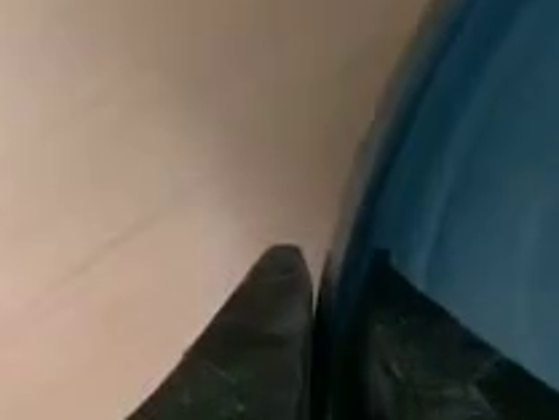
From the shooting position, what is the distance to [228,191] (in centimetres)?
11.7

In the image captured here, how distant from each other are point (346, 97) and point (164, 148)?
0.02 meters

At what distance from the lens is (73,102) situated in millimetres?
105

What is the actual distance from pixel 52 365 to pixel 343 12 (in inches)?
2.68

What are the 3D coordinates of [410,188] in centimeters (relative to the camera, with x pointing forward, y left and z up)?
(11.3, -1.7, 0.3)

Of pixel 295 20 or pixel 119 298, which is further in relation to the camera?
pixel 119 298

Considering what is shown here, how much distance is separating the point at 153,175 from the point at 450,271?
4.3 centimetres

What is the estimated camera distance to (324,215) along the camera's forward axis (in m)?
0.12

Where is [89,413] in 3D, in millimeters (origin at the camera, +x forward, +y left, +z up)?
(137, 30, -32)

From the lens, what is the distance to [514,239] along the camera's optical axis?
0.12m

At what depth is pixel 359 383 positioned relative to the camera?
8.8 centimetres

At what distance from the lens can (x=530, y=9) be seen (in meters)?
0.10

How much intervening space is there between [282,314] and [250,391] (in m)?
0.02

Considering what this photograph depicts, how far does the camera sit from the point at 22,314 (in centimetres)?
12.3

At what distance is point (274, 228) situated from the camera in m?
0.12

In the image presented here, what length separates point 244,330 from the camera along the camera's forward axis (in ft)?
0.26

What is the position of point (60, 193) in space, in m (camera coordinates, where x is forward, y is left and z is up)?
(0.112, 0.029, 0.002)

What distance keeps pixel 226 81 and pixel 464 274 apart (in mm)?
43
